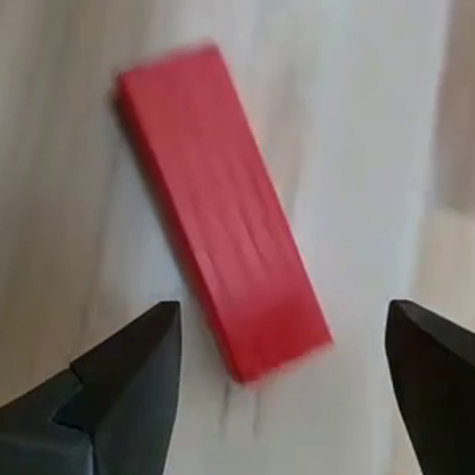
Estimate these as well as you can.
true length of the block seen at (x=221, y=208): 9 cm
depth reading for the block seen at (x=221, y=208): 14 cm
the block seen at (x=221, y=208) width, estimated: 3 cm
